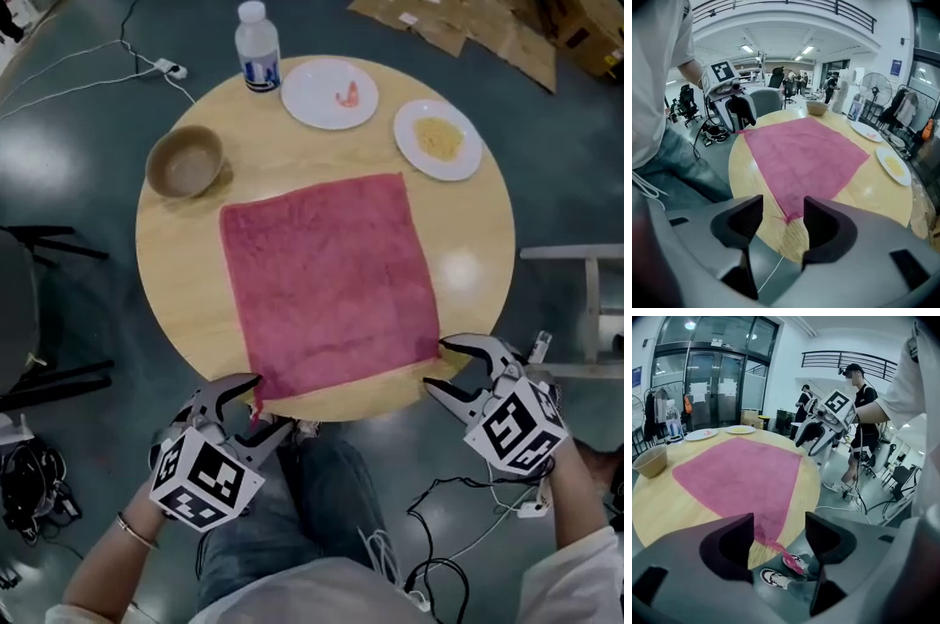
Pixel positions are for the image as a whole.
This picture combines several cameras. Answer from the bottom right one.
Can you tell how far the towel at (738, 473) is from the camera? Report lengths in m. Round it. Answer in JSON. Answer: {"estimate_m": 0.18}
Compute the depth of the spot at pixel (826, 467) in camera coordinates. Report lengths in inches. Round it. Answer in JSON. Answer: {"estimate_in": 75}
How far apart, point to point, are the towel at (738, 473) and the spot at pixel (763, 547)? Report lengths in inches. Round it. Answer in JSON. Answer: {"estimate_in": 6}
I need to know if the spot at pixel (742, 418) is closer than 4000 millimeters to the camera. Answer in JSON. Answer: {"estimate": true}
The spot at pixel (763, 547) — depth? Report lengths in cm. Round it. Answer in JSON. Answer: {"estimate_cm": 9}
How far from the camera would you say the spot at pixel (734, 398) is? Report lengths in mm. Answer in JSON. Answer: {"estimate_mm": 2151}
